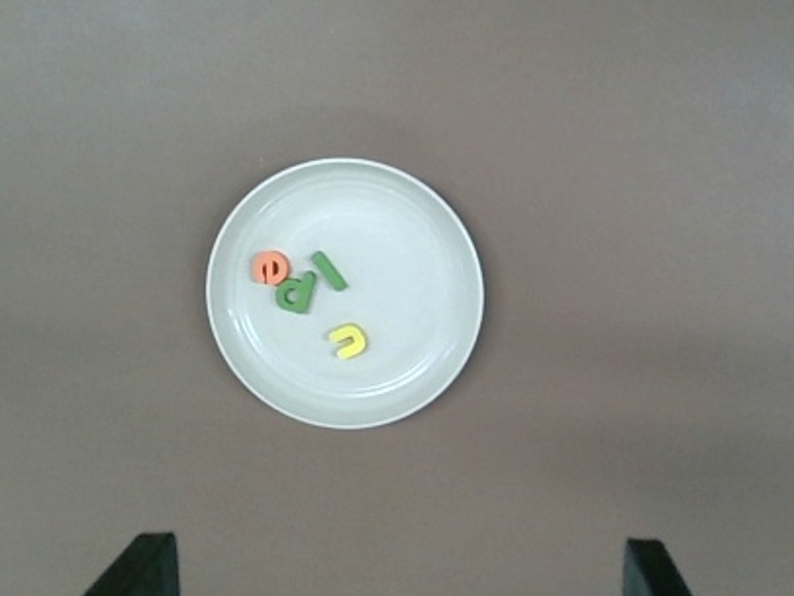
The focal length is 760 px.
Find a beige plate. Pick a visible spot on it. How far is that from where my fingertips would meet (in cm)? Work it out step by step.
Where the fingertips would meet: pixel (407, 555), depth ≈ 16.4 cm
Beige plate: pixel (432, 355), depth ≈ 57.1 cm
Ahead = object depth - fingertip depth = 57.1 - 16.4 = 40.7 cm
Right of the fingertips ≈ -0.8 cm
Down from the fingertips ≈ -0.3 cm
Distance = √(ahead² + right² + down²) = √(40.7² + (-0.8)² + (-0.3)²) = 40.7 cm
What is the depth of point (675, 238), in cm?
57.1
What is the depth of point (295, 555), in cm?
60.7
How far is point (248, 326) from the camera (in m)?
0.566
